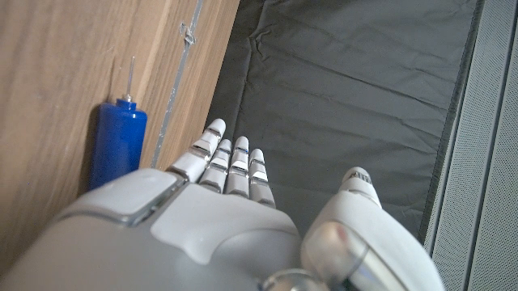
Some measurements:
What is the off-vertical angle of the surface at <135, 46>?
Around 90 degrees
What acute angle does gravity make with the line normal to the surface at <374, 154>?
Around 88 degrees
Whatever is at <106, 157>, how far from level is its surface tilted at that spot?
Around 89 degrees
